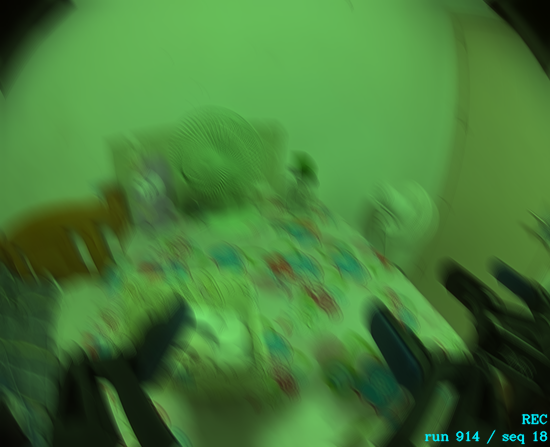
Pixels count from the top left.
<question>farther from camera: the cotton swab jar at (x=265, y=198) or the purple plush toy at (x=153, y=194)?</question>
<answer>The cotton swab jar.</answer>
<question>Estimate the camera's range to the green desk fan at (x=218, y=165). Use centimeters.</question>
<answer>44.4 centimeters.</answer>
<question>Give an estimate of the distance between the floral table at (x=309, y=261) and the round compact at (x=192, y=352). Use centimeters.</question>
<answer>33.6 centimeters.</answer>
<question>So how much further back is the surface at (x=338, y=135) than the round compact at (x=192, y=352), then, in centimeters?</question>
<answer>47.7 centimeters.</answer>
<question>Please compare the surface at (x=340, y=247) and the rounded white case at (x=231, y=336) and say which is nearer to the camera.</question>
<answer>The rounded white case at (x=231, y=336).</answer>
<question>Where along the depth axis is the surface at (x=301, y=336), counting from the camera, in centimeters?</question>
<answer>32.6 centimeters.</answer>
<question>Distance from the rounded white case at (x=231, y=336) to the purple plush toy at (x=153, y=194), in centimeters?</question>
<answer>47.8 centimeters.</answer>
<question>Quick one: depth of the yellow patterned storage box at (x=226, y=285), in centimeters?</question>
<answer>30.9 centimeters.</answer>
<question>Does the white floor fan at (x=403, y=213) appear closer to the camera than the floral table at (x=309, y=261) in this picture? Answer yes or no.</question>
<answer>No.</answer>
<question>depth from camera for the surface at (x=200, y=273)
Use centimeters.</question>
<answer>43.7 centimeters.</answer>
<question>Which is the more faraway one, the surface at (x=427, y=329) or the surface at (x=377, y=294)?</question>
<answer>The surface at (x=377, y=294).</answer>
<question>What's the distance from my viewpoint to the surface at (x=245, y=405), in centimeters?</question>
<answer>22.0 centimeters.</answer>
